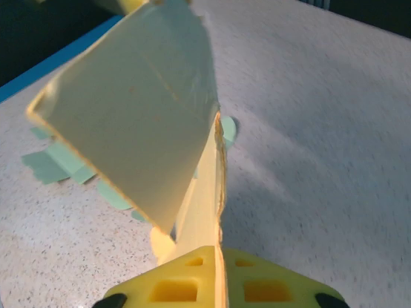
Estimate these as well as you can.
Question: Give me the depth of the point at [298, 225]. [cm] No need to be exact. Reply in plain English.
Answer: I'd say 34 centimeters.

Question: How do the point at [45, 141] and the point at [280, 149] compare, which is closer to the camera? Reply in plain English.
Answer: It looks like the point at [280, 149] is nearer.

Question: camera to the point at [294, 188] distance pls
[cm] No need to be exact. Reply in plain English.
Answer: I'd estimate 36 centimeters.

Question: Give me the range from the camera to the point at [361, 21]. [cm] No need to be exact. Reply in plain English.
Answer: Roughly 51 centimeters.

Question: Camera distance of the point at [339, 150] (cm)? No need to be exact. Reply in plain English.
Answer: That's 38 centimeters.

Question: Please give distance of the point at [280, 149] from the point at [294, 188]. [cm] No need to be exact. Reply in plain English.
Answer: approx 6 centimeters

